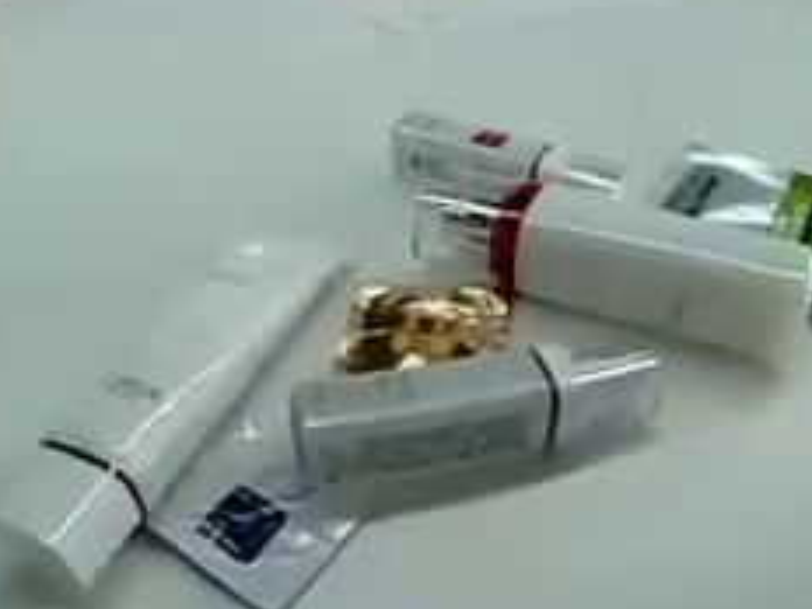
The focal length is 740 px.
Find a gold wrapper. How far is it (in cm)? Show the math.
Position in the image: (421, 327)
Edges: (348, 327), (505, 327)
Size in the image = 505 - 348 = 157 px
True size: about 6.3 cm
Distance = focal length * true size / size in the image = 740 * 6.3 / 157 = 29.7 cm
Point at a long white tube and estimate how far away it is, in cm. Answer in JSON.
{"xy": [169, 414], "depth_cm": 22.7}
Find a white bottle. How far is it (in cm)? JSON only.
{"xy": [614, 271], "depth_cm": 28.0}
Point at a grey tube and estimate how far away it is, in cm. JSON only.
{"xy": [467, 414], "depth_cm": 22.0}
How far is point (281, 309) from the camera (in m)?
0.287
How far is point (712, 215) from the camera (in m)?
0.345
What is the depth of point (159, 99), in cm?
49.6
